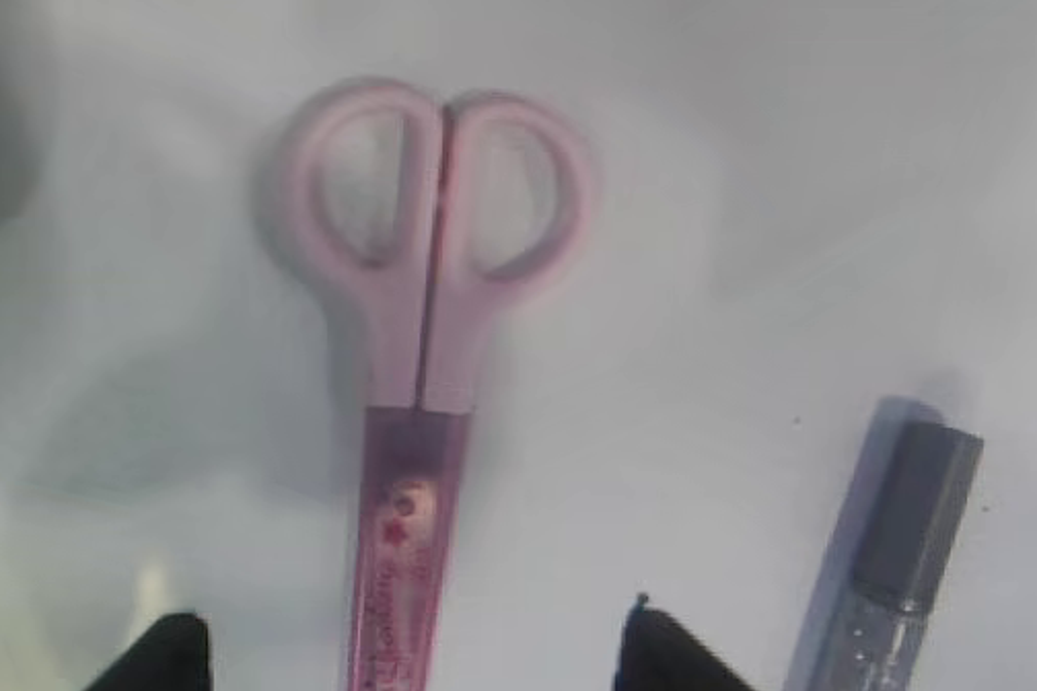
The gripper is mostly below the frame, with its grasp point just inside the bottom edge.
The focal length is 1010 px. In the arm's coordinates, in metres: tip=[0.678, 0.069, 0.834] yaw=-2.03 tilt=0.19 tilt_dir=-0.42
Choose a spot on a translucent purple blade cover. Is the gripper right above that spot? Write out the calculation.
Translucent purple blade cover: at (414, 513)
Where the gripper would land: (410, 527)
Offset right in the image ≈ 0.000 m
Offset up in the image ≈ 0.002 m
Image right, in the arm's axes = (cos(yaw), sin(yaw)) = (cos(-2.03), sin(-2.03)) = (-0.443, -0.896)
Image up, in the arm's axes = (-sin(yaw), cos(yaw)) = (0.896, -0.443)
Move = offset right × image right + offset up × image up = 0.000 × (-0.443, -0.896) + 0.002 × (0.896, -0.443) = (0.002, -0.001) m
Target = tip + move = (0.678, 0.069) + (0.002, -0.001) = (0.680, 0.068) m
Length of the move = √(0.002² + (-0.001)²) = 0.002 m
Lined up (within 0.02 m)? 0.002 < 0.02, so yes
